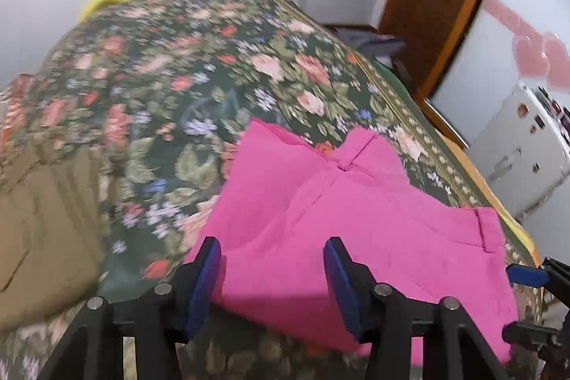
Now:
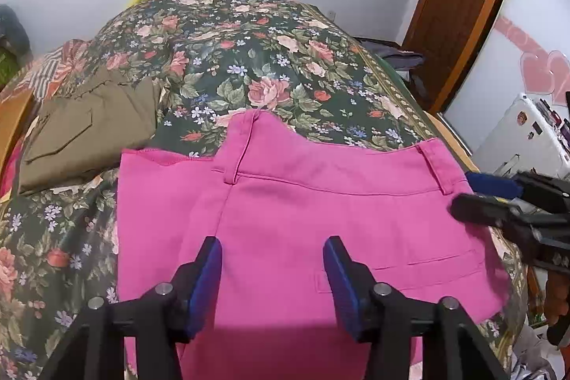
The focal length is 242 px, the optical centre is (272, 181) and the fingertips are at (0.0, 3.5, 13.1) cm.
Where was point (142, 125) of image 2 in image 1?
[86, 250]
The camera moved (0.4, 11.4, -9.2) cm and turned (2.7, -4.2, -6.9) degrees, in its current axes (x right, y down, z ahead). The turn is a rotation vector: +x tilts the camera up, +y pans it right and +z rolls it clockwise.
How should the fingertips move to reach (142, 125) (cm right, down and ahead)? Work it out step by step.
In image 1: (86, 250)
Lens distortion: too large to triangulate
Depth by eye ≈ 25.5 cm
Right of the camera ≈ -15.6 cm
Down from the camera ≈ -6.8 cm
Offset = (right, down, depth) − fingertips = (-15.6, -6.8, 25.5) − (0.0, 3.5, 13.1) = (-15.6, -10.3, 12.4) cm
Between the fingers? no
